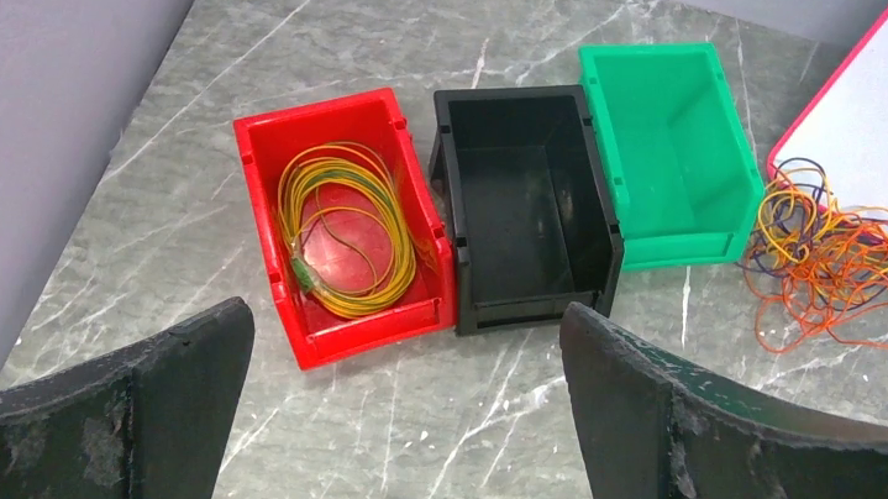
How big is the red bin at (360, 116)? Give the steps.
Actual size ≈ 18.3 cm
Edge pixels: (315, 104), (382, 344)
Apparent size = sqrt((382 - 315)^2 + (344 - 104)^2) = 249 px
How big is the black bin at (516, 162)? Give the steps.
Actual size ≈ 17.9 cm
Edge pixels: (511, 90), (542, 322)
Apparent size = sqrt((542 - 511)^2 + (322 - 90)^2) = 234 px
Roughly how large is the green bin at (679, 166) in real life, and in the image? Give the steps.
Actual size ≈ 18.5 cm
Edge pixels: (651, 44), (701, 262)
Apparent size = sqrt((701 - 651)^2 + (262 - 44)^2) = 224 px
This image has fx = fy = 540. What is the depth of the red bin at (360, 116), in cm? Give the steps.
Distance = focal length * actual size / apparent size = 540 * 18.3 / 249 = 39.7 cm
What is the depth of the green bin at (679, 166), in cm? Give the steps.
Distance = focal length * actual size / apparent size = 540 * 18.5 / 224 = 44.6 cm
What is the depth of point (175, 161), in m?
0.451
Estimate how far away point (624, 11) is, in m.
0.556
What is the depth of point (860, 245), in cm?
46.2
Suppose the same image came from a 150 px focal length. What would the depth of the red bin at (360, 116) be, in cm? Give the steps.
Distance = focal length * actual size / apparent size = 150 * 18.3 / 249 = 11.0 cm
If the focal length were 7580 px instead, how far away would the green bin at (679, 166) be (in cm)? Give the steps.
Distance = focal length * actual size / apparent size = 7580 * 18.5 / 224 = 626.0 cm
